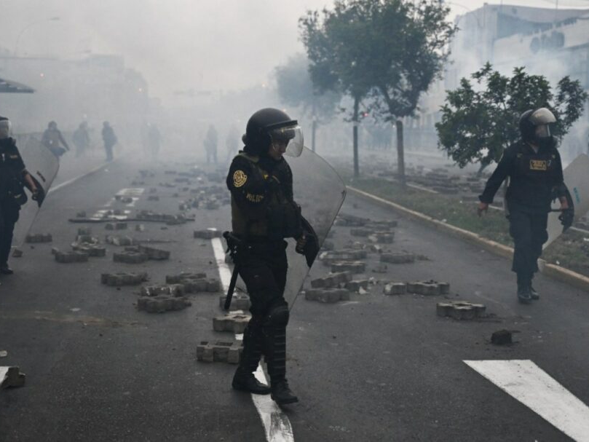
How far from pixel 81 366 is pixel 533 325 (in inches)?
161

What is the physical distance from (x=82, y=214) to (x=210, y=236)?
4.29 metres

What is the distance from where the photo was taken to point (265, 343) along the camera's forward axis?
5477mm

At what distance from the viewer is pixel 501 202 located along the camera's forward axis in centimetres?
1925

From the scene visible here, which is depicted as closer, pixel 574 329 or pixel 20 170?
pixel 574 329

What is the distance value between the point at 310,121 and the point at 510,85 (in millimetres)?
46648

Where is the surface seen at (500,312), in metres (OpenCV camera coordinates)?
(2.02, 0.90, 8.40)

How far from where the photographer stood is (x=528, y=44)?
63081 millimetres

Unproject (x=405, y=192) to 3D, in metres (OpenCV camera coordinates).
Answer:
(2.92, -0.74, 22.36)

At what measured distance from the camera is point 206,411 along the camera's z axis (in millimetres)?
5257

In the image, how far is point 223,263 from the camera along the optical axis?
1129cm

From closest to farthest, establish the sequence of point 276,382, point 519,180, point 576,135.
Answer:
point 276,382 → point 519,180 → point 576,135

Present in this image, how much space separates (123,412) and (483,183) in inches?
816

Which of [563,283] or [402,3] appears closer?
[563,283]

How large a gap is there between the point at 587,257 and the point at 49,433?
8508mm

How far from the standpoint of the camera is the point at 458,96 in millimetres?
15847

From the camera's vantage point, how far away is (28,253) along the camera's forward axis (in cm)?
1209

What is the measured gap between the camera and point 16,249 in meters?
12.1

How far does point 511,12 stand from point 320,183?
7255 cm

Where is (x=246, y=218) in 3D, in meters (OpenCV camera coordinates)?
(-0.31, -0.02, 5.56)

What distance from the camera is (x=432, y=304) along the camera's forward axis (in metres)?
8.79

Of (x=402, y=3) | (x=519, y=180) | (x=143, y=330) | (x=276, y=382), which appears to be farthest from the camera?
(x=402, y=3)

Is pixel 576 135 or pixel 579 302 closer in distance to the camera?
pixel 579 302
